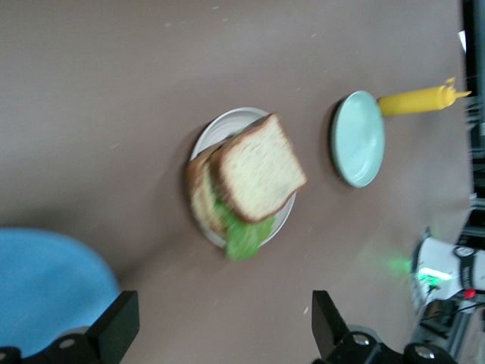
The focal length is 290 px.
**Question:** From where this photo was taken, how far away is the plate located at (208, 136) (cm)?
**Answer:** Approx. 39.0 centimeters.

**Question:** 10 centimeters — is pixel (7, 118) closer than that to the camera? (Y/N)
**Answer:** N.

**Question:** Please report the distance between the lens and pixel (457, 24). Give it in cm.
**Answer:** Approx. 111.5 centimeters.

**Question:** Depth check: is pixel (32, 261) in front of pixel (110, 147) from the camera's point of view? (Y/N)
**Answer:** Y.

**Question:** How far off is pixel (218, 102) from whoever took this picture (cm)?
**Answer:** Approx. 40.8 centimeters.

